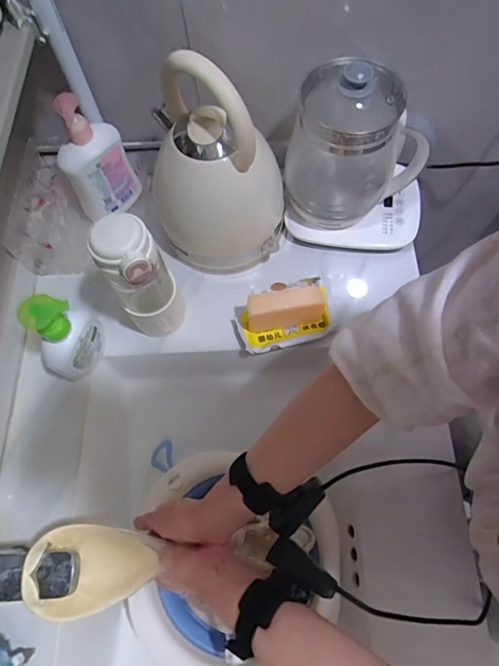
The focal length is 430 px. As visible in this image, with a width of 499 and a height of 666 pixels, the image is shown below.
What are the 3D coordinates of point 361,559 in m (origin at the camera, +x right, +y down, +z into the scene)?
(0.140, 0.284, 0.533)

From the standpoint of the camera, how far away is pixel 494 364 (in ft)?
0.915

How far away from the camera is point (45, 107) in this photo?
634 mm

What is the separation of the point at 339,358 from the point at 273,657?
0.856 ft

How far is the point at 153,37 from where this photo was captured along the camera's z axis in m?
0.573

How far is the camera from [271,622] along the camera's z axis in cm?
38.6

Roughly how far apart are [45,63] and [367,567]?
798 mm

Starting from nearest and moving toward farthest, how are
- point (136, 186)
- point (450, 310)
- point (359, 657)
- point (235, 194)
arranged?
point (450, 310) < point (359, 657) < point (235, 194) < point (136, 186)

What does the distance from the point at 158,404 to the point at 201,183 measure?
13.19 inches

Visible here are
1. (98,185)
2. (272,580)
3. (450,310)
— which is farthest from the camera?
(98,185)

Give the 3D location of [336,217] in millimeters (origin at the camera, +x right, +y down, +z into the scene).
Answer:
(129, -170, 629)

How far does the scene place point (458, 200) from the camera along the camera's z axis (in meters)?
0.926

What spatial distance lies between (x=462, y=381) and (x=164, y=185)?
1.451ft

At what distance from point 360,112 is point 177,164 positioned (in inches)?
9.56

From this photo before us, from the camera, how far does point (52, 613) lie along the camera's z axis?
0.412 meters

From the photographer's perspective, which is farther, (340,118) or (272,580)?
(340,118)

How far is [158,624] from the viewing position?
54.6 cm

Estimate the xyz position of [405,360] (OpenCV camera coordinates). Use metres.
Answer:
(0.121, 0.021, 0.330)

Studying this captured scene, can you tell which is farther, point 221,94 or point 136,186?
point 136,186

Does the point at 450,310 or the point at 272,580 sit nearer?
the point at 450,310

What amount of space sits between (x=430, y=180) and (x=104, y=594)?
848mm

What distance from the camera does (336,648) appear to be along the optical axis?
0.357 m

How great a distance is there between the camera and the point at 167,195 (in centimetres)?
57.7
